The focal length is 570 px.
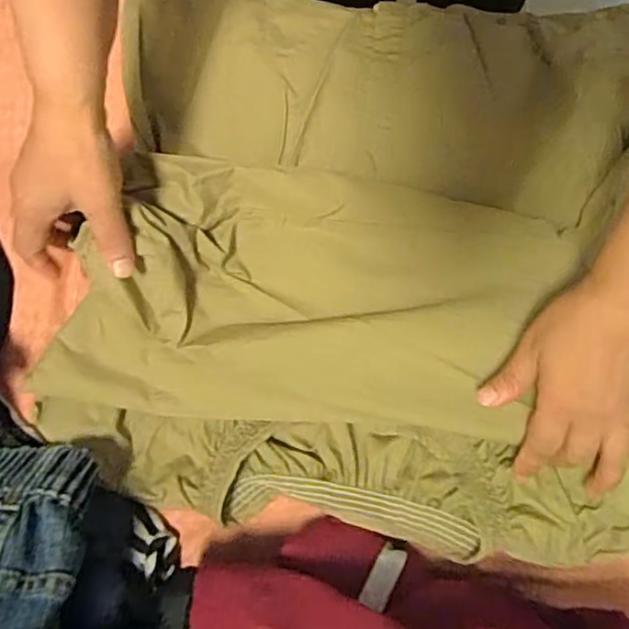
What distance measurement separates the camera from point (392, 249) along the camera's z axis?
45.1 cm

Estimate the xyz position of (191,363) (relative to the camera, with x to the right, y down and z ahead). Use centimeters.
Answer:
(-9.4, 3.5, 46.7)

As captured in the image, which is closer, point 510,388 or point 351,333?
point 510,388

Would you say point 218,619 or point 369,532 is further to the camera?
point 369,532

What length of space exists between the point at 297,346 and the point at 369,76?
241 millimetres

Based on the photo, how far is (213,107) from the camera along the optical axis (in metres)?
0.484

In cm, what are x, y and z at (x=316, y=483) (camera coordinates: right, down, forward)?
(0.4, 12.4, 46.0)

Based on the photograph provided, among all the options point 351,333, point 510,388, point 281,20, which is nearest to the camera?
point 510,388

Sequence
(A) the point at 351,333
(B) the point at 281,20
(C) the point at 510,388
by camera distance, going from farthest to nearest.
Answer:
1. (B) the point at 281,20
2. (A) the point at 351,333
3. (C) the point at 510,388

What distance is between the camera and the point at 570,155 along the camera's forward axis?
433 mm

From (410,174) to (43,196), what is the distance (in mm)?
273

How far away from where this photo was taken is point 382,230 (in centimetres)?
45.5

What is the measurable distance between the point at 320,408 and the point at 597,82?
34.6cm

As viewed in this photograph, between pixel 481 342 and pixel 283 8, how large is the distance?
1.159 feet

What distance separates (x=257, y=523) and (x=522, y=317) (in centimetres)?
25.8

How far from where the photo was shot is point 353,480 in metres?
0.456

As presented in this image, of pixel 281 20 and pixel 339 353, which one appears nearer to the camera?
pixel 339 353

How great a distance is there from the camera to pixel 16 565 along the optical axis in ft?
1.233

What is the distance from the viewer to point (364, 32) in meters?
0.486

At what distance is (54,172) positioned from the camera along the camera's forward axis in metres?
0.363

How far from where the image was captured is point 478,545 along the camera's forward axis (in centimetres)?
41.8

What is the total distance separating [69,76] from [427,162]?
27.4 centimetres

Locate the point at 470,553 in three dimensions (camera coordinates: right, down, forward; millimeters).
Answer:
(112, 165, 428)
